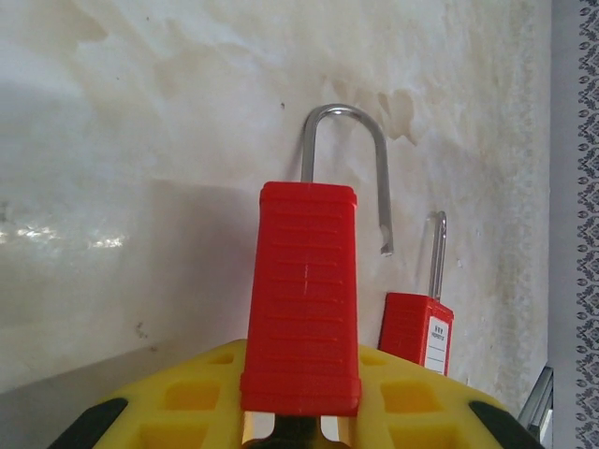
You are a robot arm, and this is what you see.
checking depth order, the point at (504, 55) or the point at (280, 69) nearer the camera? The point at (280, 69)
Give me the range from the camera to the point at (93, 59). Approximately 7.7 cm
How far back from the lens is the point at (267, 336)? Approximately 6.5 cm
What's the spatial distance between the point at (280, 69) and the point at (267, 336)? Approximately 9.0 cm
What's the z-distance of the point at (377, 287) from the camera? Approximately 17.0 cm
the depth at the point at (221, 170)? Approximately 10.2 cm
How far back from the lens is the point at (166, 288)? Approximately 9.0 cm
